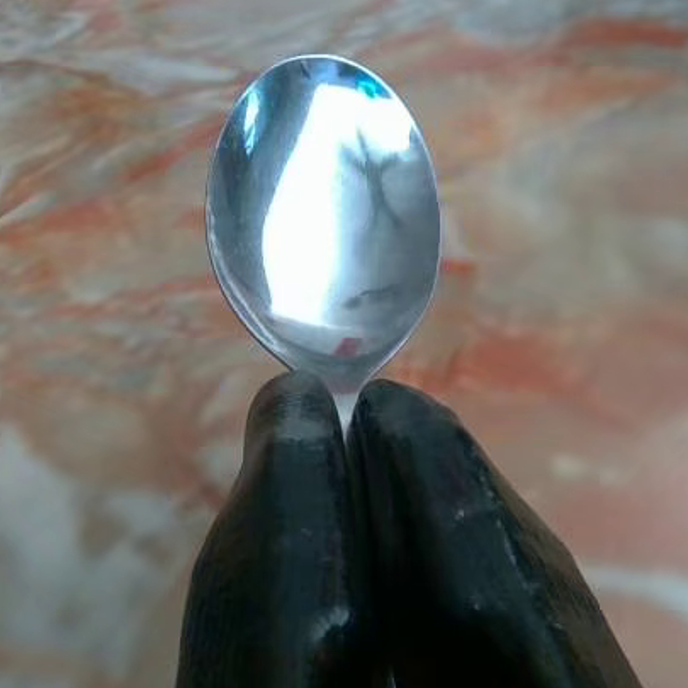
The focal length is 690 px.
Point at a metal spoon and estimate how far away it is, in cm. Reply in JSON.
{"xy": [320, 214], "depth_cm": 11.8}
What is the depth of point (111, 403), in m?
0.19
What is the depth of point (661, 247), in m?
0.21
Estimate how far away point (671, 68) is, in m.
0.30
